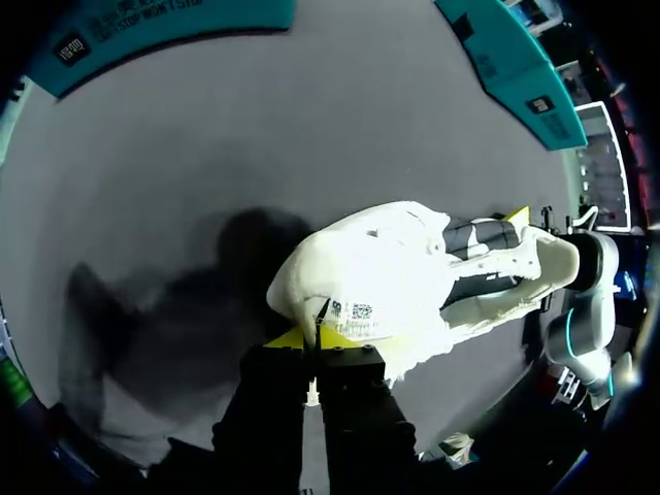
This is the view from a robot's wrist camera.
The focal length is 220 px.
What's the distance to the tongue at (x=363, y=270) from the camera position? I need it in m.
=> About 0.129 metres
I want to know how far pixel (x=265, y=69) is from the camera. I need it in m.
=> About 0.140 metres
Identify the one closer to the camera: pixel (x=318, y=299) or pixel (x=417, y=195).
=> Pixel (x=318, y=299)
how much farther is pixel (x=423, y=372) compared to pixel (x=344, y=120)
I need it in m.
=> About 0.039 metres
